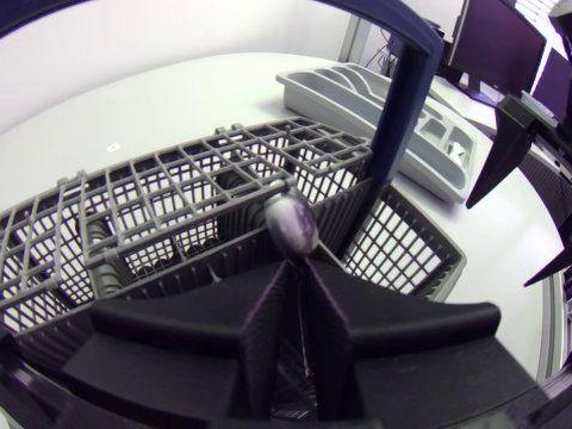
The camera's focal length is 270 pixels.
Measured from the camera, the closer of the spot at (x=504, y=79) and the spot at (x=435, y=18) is the spot at (x=504, y=79).
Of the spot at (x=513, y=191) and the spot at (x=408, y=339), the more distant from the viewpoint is the spot at (x=513, y=191).
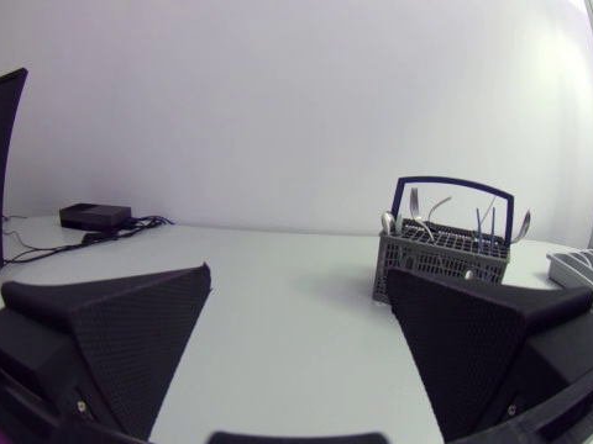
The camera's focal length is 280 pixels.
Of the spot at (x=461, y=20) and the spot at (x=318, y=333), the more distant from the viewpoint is the spot at (x=461, y=20).
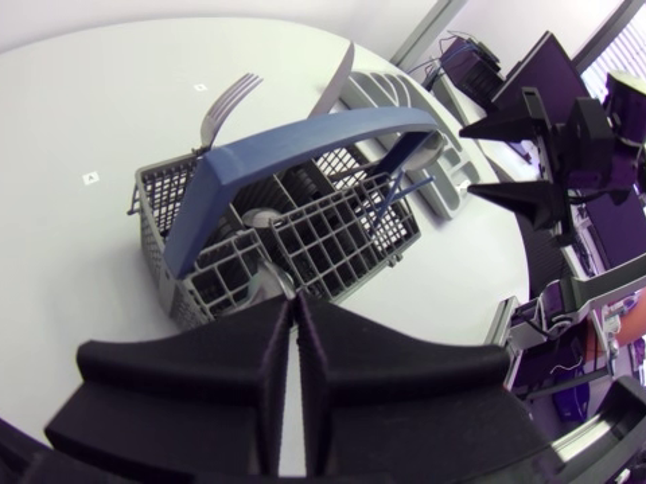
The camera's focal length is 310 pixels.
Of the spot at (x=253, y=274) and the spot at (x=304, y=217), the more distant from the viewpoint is the spot at (x=304, y=217).
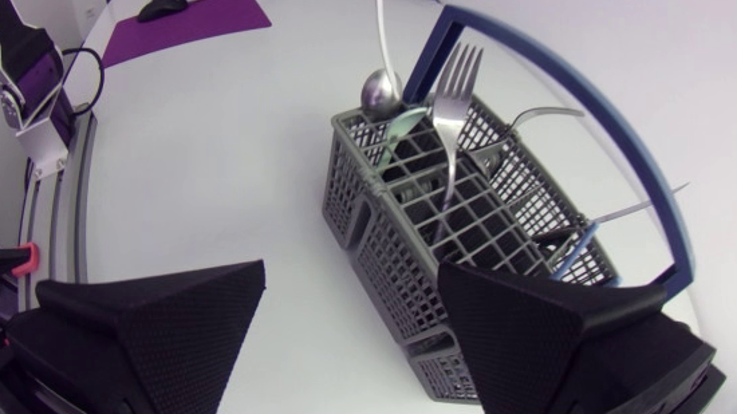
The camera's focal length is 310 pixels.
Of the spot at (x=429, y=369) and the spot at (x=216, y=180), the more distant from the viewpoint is the spot at (x=216, y=180).
